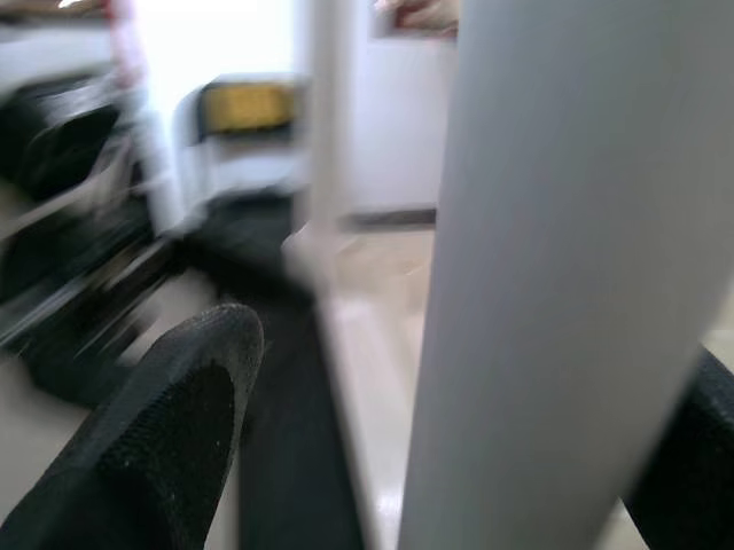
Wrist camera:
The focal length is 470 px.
Of the spot at (321, 368) and the spot at (168, 391), which sits deeper in the scene? Farther: the spot at (321, 368)
Of the spot at (658, 504) and the spot at (607, 221), which sits deeper in the scene? Farther: the spot at (658, 504)
Of the spot at (369, 462) and the spot at (677, 454), which sits deeper in the scene? Farther: the spot at (369, 462)
What's the z-distance of the spot at (364, 325) from the camera in cm? The depth is 34.9 cm.
For the log: distance between the spot at (607, 221) and the spot at (658, 504) in cm? Roughly 5.2 cm.
what's the real distance the spot at (321, 368) to the spot at (677, 454)
Use cm. About 26.9 cm, straight-line.
Distance, the spot at (168, 391) to the spot at (364, 325) in cm? 28.8 cm
